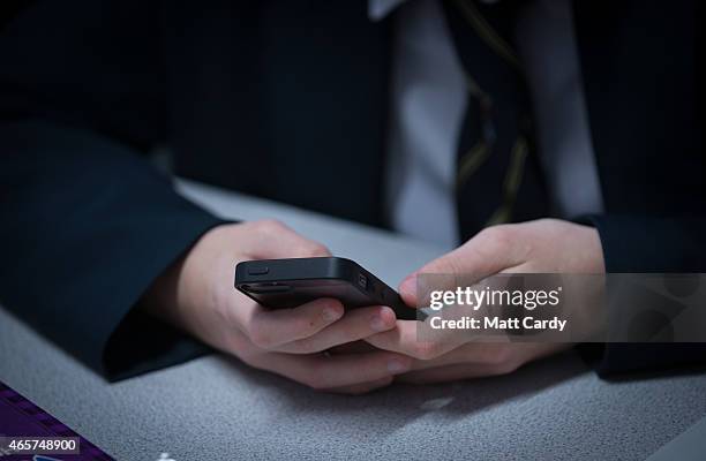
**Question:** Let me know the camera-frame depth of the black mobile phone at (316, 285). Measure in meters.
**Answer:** 0.549 meters

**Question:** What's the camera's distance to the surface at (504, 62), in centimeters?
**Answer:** 76.8 centimeters

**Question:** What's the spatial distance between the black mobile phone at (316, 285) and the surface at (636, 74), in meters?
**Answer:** 0.319 meters

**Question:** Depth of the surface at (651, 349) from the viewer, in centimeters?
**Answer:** 62.7 centimeters

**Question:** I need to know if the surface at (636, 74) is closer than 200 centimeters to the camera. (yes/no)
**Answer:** yes

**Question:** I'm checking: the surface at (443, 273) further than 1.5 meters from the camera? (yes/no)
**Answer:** no

